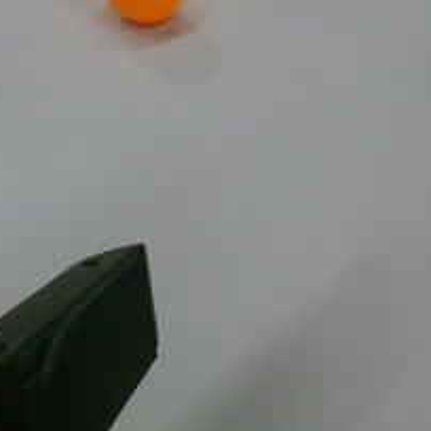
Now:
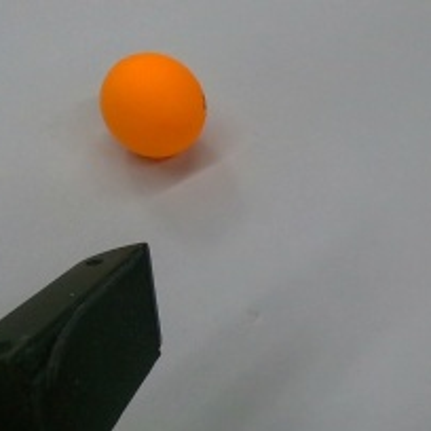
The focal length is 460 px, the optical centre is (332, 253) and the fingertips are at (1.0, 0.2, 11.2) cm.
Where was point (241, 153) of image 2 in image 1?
[217, 24]
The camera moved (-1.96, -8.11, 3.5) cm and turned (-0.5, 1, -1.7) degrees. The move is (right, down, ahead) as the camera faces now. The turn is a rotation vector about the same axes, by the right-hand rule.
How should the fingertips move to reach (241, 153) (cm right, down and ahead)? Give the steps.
Match in image 1: (217, 24)
Lens distortion: small
With the camera's turn undone = (217, 24) rotated by (0.5, -1, 1.7) degrees = (215, 14)
Shift in y = 14 − 153 = -139 px
Pixels from centre = 14 − 253 = -239 px
Depth = (focal length × move down − pixels from centre × move ahead) ÷ shift = (460 × (-8.11) − (-239) × 3.5) ÷ (-139) = (-3730.6 − (-836.5)) ÷ (-139) = -2894.1 ÷ (-139) = 20.8 cm
Right of the camera = (x − centre x) × depth ÷ focal length = (241 − 332) × 20.8 ÷ 460 = -4.1 cm
Down from the camera = (y − centre y) × depth ÷ focal length = (153 − 253) × 20.8 ÷ 460 = -4.5 cm
From the fingertips = (right, down, depth) − fingertips = (-4.1, -4.5, 20.8) − (1.0, 0.2, 11.2) = (-5.1, -4.7, 9.6) cm
Would closing now pinch that exact spot? no
